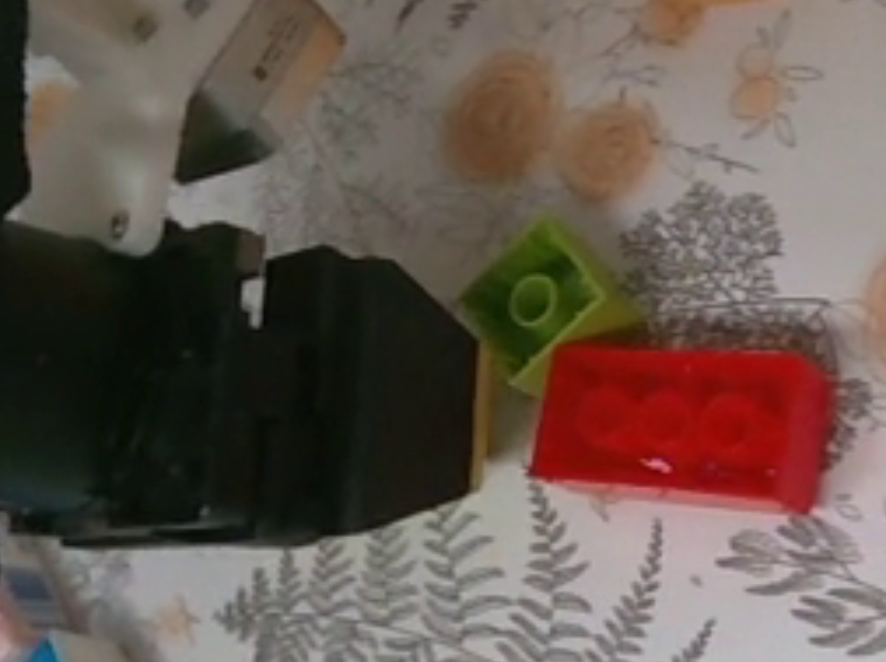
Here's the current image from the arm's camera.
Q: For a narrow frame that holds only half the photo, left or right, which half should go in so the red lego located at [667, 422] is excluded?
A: left
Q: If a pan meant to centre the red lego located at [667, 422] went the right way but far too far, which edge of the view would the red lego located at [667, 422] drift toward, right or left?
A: left
